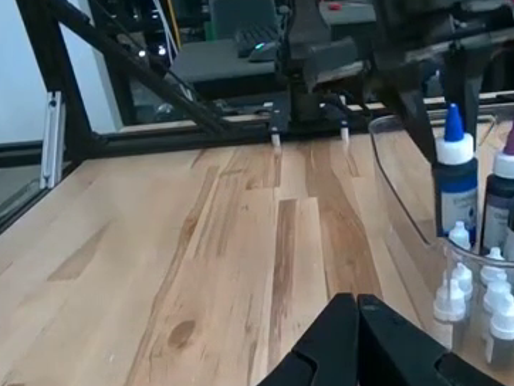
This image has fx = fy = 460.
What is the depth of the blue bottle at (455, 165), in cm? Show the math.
True size ≈ 8.8 cm
Edges: (455, 104), (455, 223)
Size in pixels = 223 − 104 = 119 px
Distance = focal length × true size / size in pixels = 460 × 8.8 / 119 = 34.0 cm
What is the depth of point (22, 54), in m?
2.701
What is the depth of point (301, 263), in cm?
41.3
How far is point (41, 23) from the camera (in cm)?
63.3
